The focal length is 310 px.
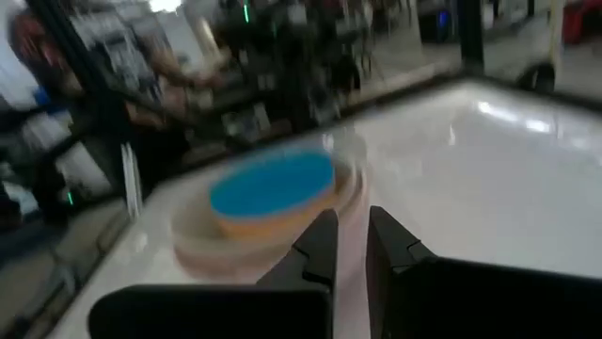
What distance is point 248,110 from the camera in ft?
3.556

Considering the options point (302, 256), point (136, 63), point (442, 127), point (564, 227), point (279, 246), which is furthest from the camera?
point (136, 63)

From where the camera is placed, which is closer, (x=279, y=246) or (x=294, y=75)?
(x=279, y=246)

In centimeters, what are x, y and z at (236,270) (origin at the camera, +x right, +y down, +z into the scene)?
(-4.5, 7.0, 21.2)

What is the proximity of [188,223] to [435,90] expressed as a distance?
58.5 centimetres

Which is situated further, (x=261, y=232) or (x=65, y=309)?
(x=65, y=309)

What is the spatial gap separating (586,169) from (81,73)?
2.585ft

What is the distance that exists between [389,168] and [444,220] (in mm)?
141

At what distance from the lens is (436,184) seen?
0.383 metres

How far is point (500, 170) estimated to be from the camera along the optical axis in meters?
0.366

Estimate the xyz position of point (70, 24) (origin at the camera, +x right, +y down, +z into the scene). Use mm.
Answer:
(-425, -267, 552)

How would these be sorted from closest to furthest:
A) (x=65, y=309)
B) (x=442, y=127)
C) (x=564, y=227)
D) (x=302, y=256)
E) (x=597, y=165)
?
(x=302, y=256), (x=564, y=227), (x=597, y=165), (x=65, y=309), (x=442, y=127)

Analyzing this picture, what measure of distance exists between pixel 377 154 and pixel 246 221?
316 millimetres

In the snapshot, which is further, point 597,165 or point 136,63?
point 136,63

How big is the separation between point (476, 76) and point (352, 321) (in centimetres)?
58.5

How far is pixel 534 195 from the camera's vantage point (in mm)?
315

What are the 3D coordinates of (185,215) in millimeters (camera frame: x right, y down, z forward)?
(-105, 41, 276)

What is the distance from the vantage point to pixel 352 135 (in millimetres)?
589

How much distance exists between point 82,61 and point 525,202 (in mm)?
732

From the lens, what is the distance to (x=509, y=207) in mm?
311

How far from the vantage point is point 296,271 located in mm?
65

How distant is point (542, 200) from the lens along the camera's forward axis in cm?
30.6

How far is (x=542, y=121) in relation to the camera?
1.415 feet
